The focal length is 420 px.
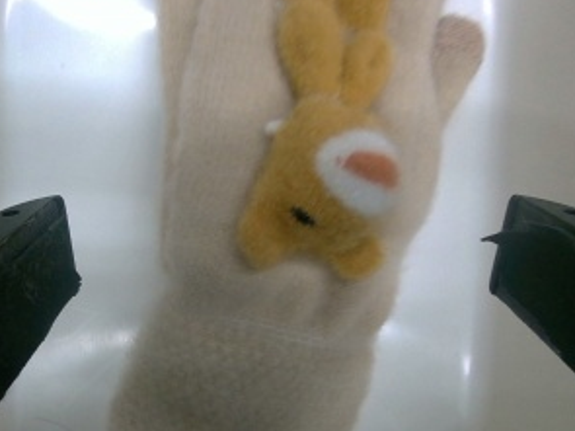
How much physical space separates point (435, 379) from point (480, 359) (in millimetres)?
20

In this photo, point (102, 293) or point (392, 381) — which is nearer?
point (102, 293)

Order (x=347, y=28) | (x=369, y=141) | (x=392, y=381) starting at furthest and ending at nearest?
1. (x=392, y=381)
2. (x=347, y=28)
3. (x=369, y=141)

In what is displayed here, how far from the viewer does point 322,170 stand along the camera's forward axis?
97mm

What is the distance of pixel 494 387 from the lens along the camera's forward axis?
0.574 feet

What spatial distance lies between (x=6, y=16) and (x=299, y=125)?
0.097m

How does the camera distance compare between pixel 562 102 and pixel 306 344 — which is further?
pixel 562 102

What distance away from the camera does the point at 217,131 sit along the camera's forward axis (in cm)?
10.6

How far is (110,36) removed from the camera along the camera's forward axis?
0.421ft

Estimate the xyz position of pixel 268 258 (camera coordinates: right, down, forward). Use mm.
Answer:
(-5, 11, 105)

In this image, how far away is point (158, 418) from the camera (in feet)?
0.350

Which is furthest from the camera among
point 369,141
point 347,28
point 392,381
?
point 392,381

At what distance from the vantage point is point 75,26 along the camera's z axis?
125mm

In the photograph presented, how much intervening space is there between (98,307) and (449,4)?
6.56 inches

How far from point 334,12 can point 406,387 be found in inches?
5.40

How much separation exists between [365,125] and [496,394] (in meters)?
0.135

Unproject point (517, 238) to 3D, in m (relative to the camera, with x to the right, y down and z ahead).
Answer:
(0.044, 0.004, 0.085)

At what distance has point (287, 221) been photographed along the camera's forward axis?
0.103m

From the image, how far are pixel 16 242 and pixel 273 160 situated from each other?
0.058 metres

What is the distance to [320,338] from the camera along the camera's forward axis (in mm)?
113

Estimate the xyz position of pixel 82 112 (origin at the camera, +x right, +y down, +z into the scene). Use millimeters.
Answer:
(-64, -33, 127)

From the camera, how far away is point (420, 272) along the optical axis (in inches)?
6.63

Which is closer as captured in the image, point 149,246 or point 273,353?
point 273,353
